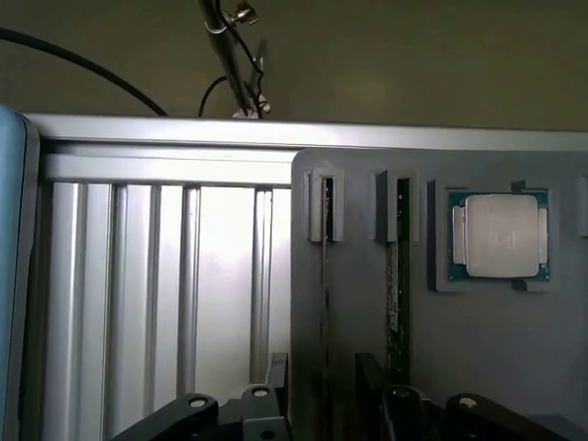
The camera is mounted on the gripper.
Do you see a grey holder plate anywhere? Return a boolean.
True

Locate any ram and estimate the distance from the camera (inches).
(x=324, y=276), 7 inches

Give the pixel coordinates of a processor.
(x=498, y=234)

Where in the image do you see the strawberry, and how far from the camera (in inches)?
Not found.

